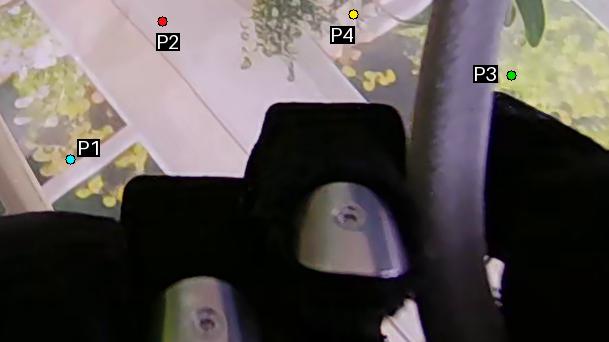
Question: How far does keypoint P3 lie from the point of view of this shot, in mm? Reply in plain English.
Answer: Around 398 millimeters.

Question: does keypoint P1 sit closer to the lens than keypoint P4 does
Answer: yes

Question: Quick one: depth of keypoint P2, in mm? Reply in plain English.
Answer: It's about 360 millimeters away.

